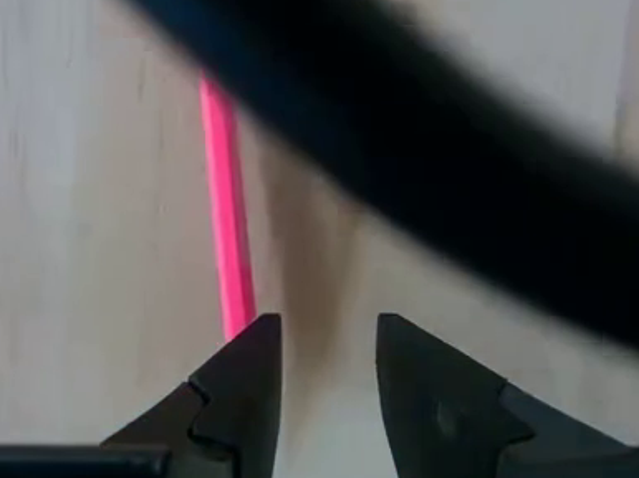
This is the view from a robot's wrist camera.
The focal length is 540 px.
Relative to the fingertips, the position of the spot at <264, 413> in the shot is lower.
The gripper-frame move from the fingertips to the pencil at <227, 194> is 0.025 metres left, 0.022 metres up and 0.032 metres forward.
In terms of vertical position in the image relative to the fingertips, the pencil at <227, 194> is further up.
